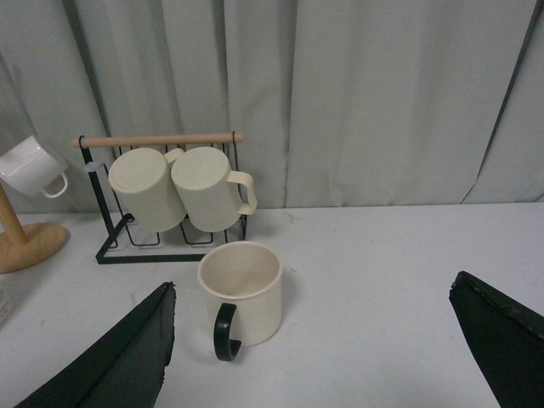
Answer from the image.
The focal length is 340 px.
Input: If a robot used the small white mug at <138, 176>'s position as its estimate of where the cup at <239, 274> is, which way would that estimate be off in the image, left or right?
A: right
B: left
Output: B
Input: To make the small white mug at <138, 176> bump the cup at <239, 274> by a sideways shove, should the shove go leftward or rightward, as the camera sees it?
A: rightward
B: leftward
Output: A
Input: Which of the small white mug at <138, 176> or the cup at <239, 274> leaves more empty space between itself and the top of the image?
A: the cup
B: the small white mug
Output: A
